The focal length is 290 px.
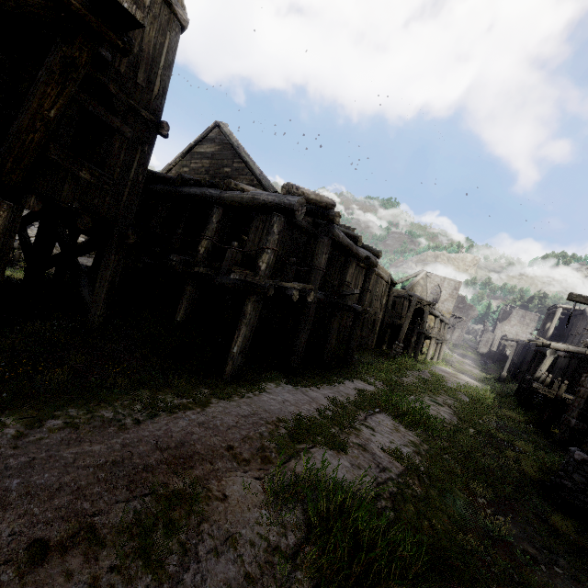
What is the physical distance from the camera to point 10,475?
9.59 ft

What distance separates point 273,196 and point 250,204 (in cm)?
73

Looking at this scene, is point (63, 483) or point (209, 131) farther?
point (209, 131)

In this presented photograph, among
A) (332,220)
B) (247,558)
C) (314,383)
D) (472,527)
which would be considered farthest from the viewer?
(332,220)

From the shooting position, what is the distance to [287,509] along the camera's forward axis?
3578 mm

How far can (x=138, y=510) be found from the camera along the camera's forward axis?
3.02m

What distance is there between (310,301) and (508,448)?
7.18 m

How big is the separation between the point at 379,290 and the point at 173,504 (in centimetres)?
1971

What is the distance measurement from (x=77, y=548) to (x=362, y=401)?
6.87m

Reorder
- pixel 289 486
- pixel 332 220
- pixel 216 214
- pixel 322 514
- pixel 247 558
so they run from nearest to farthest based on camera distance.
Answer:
1. pixel 247 558
2. pixel 322 514
3. pixel 289 486
4. pixel 216 214
5. pixel 332 220

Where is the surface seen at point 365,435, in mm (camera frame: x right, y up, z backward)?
(1510, -3010, -6234)

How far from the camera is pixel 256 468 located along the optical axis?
4.14 m

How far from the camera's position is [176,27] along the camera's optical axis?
7094mm

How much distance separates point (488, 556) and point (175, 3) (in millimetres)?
12316

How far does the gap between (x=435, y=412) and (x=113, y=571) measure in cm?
992

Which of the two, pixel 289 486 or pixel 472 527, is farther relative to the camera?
pixel 472 527

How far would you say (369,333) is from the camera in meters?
21.0

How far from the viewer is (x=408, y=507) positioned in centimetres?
439

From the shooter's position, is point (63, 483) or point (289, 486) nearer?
point (63, 483)

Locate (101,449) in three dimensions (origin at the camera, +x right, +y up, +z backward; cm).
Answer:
(-237, -191, -361)

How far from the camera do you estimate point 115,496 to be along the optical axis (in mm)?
3080

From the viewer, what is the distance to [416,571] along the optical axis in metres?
3.28

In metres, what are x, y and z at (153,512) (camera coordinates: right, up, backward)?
(-1.46, -2.27, -3.06)
